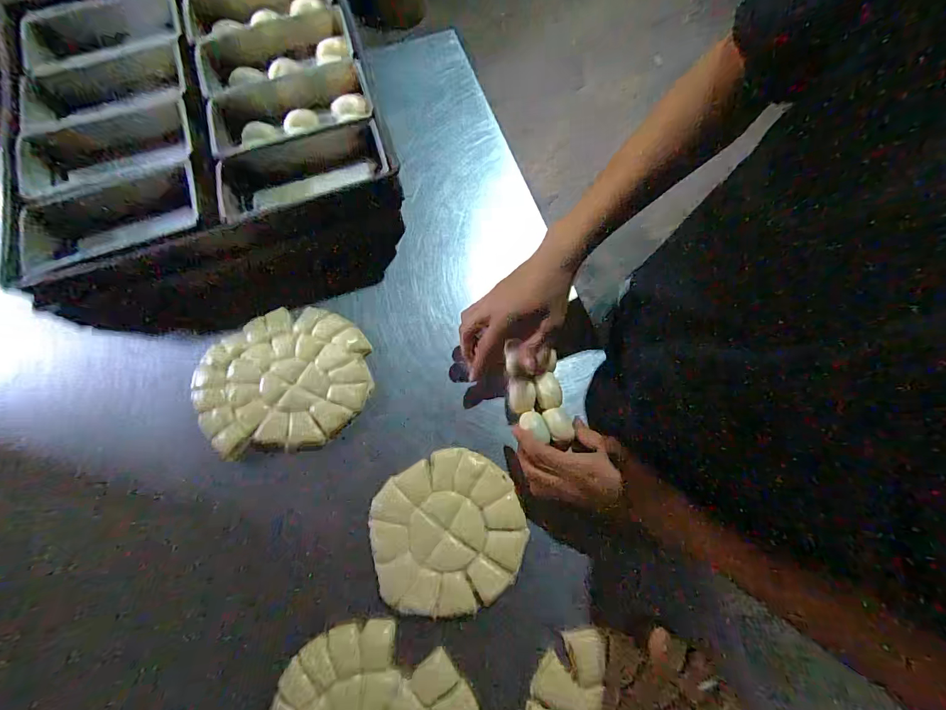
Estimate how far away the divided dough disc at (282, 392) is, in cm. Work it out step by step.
Edges: (190, 384), (373, 384)
True size ≈ 22.6 cm
Size in the image = 373 - 190 = 183 px
Focal length ≈ 420 px
Depth = focal length * true size / size in the image = 420 * 22.6 / 183 = 51.9 cm
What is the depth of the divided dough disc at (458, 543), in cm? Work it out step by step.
Edges: (449, 447), (449, 617)
True size ≈ 18.7 cm
Size in the image = 617 - 447 = 170 px
Depth = focal length * true size / size in the image = 420 * 18.7 / 170 = 46.2 cm
